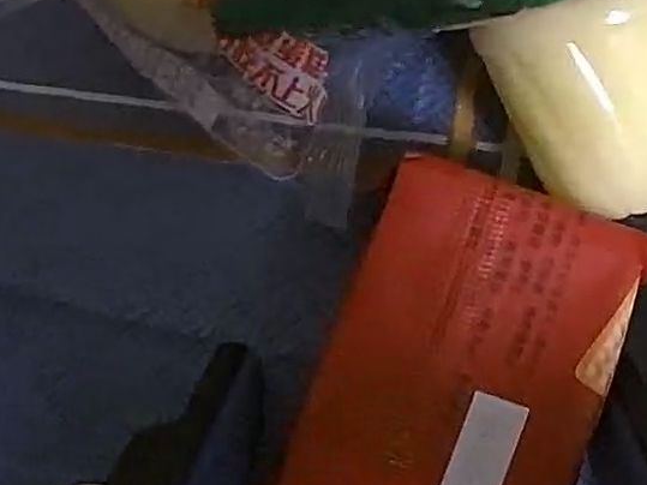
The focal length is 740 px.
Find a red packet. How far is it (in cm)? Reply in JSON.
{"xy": [461, 399], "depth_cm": 10.0}
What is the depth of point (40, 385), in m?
0.127
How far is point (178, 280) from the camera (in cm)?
13.2
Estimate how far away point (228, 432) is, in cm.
9.8
